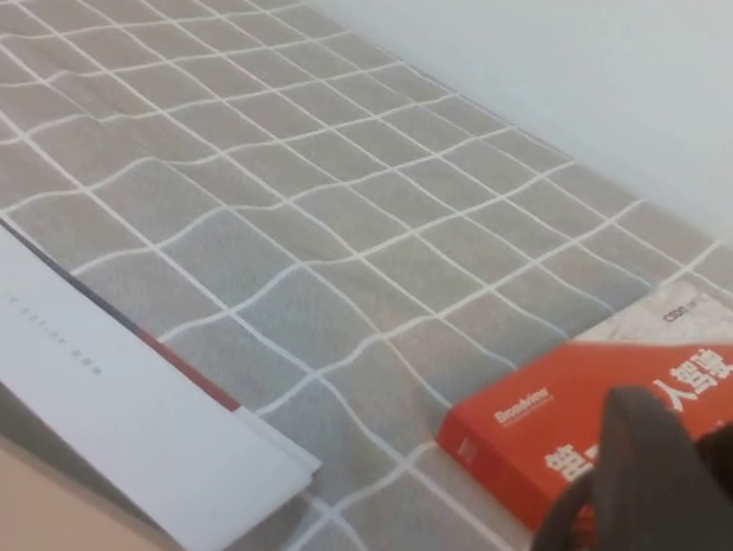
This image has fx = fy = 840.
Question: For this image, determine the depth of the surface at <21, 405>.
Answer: 25.9 cm

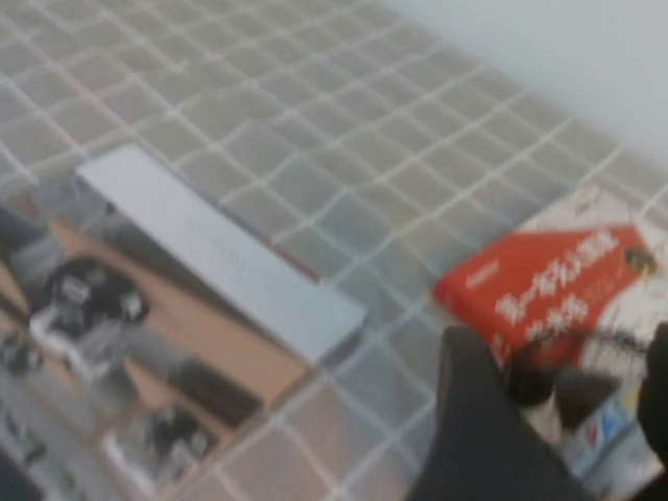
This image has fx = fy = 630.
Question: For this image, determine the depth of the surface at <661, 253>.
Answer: 42.1 cm

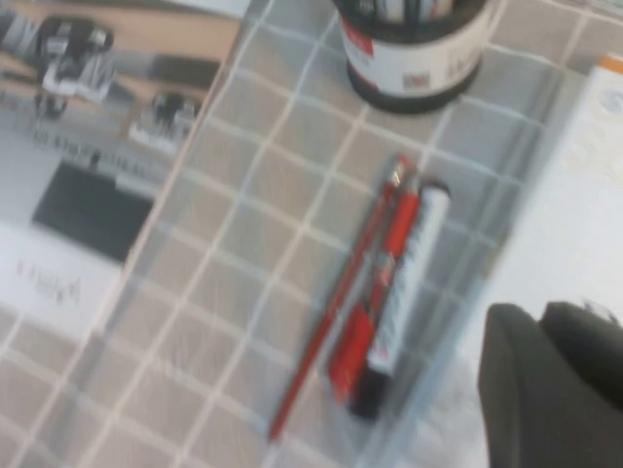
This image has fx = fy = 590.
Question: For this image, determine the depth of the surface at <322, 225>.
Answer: 36.4 cm

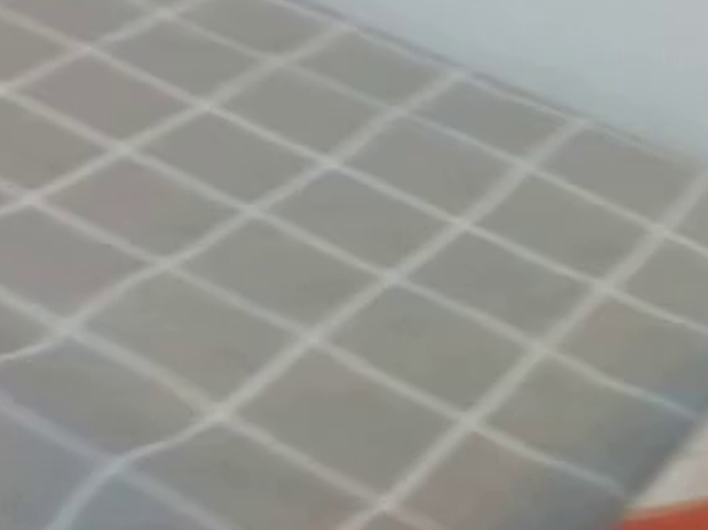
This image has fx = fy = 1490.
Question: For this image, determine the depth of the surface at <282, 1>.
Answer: 54.4 cm

